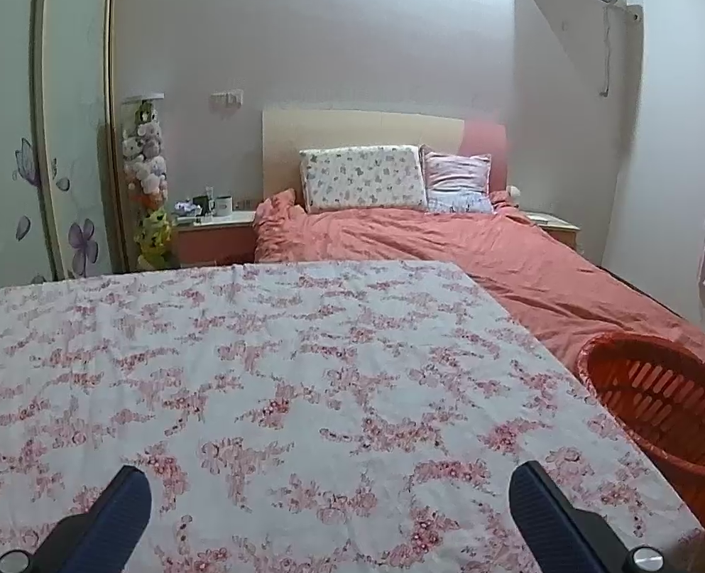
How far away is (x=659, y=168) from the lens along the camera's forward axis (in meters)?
2.476

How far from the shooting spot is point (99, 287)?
59.4 centimetres

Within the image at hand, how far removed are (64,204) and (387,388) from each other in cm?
181.7

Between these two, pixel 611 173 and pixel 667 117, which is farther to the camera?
pixel 611 173

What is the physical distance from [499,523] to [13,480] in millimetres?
353

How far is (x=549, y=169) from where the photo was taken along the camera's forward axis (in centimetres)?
277.1

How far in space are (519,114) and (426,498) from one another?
2.875 meters

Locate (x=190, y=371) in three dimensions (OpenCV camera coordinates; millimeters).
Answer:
(-154, 78, 391)

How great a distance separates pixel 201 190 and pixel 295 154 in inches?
22.81

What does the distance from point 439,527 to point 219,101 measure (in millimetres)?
2473

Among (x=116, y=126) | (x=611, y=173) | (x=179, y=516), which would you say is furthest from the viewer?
(x=611, y=173)

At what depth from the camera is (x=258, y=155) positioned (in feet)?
7.866

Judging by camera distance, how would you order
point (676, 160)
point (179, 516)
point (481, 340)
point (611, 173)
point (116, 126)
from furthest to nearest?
point (611, 173) > point (676, 160) > point (116, 126) > point (481, 340) > point (179, 516)

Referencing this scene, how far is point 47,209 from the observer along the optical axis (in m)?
1.456

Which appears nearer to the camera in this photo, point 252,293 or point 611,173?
point 252,293

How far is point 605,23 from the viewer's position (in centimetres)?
243.4

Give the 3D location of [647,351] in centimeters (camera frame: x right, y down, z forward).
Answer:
(42.0, 7.6, 51.5)

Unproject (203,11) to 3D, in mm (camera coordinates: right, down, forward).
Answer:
(-802, -1596, 2021)

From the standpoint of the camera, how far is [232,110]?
2276mm

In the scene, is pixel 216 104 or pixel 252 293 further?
pixel 216 104

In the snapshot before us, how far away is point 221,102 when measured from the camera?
88.40 inches

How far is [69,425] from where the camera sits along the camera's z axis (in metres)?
0.298

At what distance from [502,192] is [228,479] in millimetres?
2633
